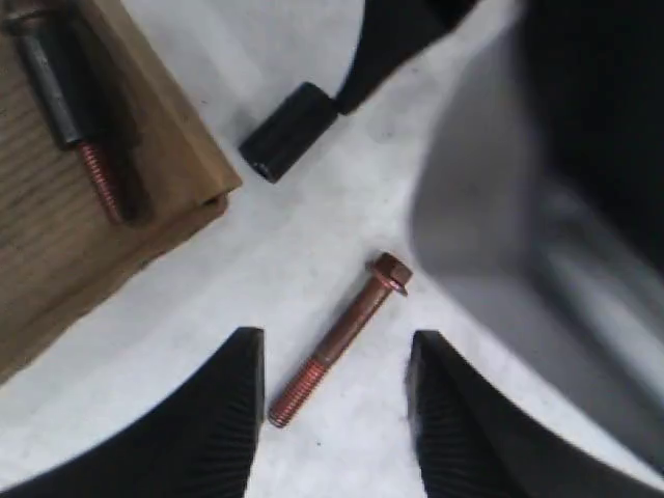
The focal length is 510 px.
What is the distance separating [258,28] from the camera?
0.19 meters

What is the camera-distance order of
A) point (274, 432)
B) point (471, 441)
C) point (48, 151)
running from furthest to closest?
point (274, 432)
point (48, 151)
point (471, 441)

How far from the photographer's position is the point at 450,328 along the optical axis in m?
0.22

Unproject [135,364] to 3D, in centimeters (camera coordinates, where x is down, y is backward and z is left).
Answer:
(4.8, -18.0, 6.9)

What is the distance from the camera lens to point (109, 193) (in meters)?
0.17

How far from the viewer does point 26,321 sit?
0.551 ft

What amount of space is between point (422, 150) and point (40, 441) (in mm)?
172

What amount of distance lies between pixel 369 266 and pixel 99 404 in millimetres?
107

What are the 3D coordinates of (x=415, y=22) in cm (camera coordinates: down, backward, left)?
(-4.5, -11.4, -1.8)

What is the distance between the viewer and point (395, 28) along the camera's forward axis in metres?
0.12

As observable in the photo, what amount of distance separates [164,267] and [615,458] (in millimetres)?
223

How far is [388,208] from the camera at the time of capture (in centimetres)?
20.5

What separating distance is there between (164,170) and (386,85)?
9.2 centimetres

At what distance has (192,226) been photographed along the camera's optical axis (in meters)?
0.15

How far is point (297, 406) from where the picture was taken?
18.7 cm

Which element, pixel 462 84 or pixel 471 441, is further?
pixel 462 84

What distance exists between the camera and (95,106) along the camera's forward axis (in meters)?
0.16

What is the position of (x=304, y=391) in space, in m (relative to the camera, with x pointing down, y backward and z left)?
(0.060, -0.186, 0.010)

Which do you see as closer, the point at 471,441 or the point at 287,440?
the point at 471,441

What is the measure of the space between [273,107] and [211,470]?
0.14 m

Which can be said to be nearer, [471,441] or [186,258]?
[471,441]

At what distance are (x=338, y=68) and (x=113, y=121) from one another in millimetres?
83

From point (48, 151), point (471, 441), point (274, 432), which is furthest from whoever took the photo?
point (274, 432)
